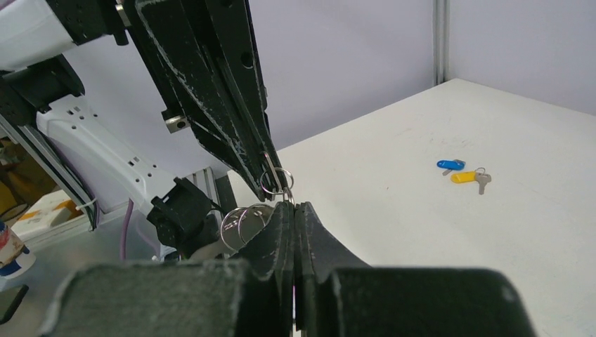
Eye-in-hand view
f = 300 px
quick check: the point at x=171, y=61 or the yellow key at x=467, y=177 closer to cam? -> point at x=171, y=61
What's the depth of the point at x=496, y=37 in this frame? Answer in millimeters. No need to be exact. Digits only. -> 705
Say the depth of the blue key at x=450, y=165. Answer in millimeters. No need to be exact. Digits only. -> 570
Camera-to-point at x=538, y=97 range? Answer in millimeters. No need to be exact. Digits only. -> 671
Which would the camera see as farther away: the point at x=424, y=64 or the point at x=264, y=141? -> point at x=424, y=64
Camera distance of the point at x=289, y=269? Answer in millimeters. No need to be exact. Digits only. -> 71
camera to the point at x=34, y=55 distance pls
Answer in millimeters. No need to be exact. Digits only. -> 334
